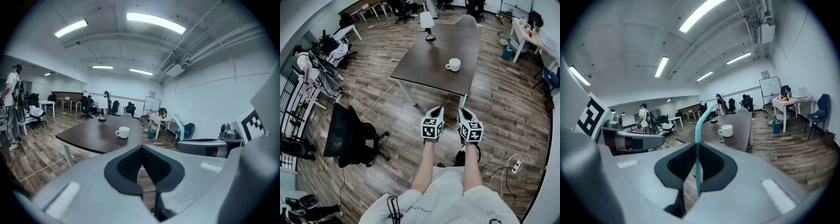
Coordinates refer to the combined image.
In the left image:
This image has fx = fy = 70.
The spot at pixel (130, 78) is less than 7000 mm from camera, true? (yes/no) Yes.
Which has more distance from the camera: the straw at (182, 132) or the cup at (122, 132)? cup
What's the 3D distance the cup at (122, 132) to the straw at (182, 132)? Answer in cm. 52.3
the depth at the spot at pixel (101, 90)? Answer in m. 4.074
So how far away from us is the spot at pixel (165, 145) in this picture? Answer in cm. 188.3
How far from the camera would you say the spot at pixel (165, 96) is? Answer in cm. 398.9
